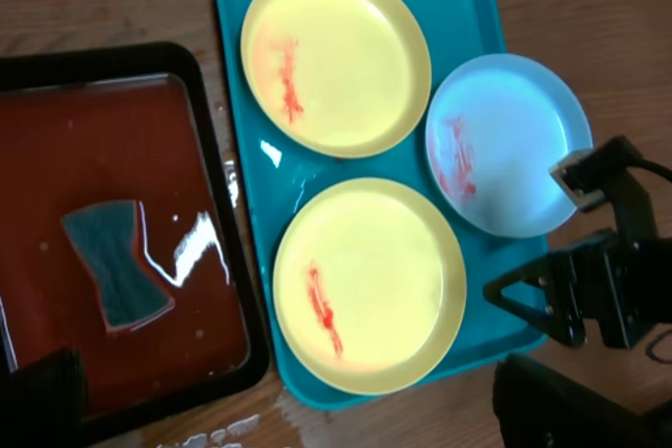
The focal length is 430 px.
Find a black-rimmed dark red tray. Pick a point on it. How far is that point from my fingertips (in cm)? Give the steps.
Where the fingertips would meet: pixel (287, 370), depth ≈ 9.5 cm
Black-rimmed dark red tray: pixel (29, 153), depth ≈ 31.8 cm
Ahead = object depth − fingertip depth = 31.8 − 9.5 = 22.3 cm
Right of the fingertips ≈ -19.7 cm
Down from the fingertips ≈ -8.4 cm
Total distance = √(ahead² + right² + down²) = √(22.3² + (-19.7)² + (-8.4)²) = 30.9 cm
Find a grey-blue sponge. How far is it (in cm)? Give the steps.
Location: (116, 261)
Edge pixels: (96, 204), (138, 327)
Apparent size = √((138 − 96)² + (327 − 204)²) = 130 px
Physical size ≈ 9.5 cm
Depth = focal length × physical size / apparent size = 430 × 9.5 / 130 = 31.4 cm
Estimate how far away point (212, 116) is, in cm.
36.3
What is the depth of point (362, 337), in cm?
38.1
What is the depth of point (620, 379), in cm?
46.3
